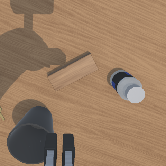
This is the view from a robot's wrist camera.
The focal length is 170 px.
Kindly provide the distance between the cup seen at (30, 136) and the bottle seen at (127, 86).
A. 51 cm
B. 23 cm
Answer: B. 23 cm
The block seen at (72, 71) and the point at (97, 132): which one is nearer to the camera?
A. the block seen at (72, 71)
B. the point at (97, 132)
Answer: A. the block seen at (72, 71)
Which is nearest the camera out of the bottle seen at (127, 86) and the point at (135, 64)?
A. the point at (135, 64)
B. the bottle seen at (127, 86)
Answer: B. the bottle seen at (127, 86)
Work out how far the cup seen at (30, 136) is from the camera's viewpoint.
A. 74 cm
B. 145 cm
C. 38 cm
D. 282 cm
Answer: C. 38 cm
how far apart the point at (125, 49) and the block seen at (72, 71)
A. 6 cm
B. 46 cm
C. 12 cm
D. 24 cm
Answer: C. 12 cm
